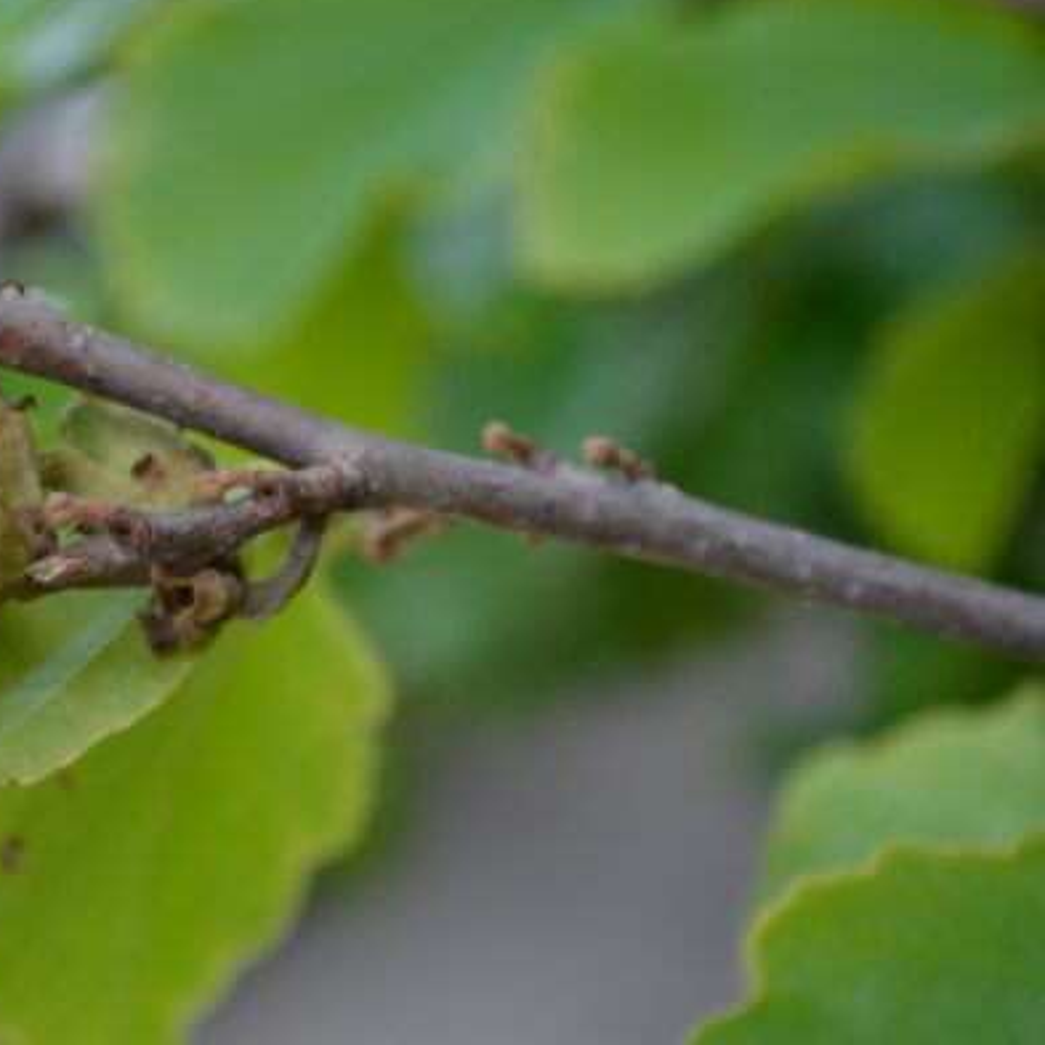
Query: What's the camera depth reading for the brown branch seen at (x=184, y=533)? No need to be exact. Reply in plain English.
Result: The depth of the brown branch seen at (x=184, y=533) is 0.26 m.
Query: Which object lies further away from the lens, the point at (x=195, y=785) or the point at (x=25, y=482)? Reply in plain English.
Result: Of the point at (x=195, y=785) and the point at (x=25, y=482), the one sitting further away is the point at (x=195, y=785).
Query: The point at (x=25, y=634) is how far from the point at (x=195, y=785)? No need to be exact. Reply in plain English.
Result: The distance separating the point at (x=195, y=785) and the point at (x=25, y=634) is roughly 0.07 m.
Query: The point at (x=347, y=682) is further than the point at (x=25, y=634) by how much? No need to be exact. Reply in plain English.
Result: In this image, the point at (x=347, y=682) is behind the point at (x=25, y=634) by roughly 0.08 m.
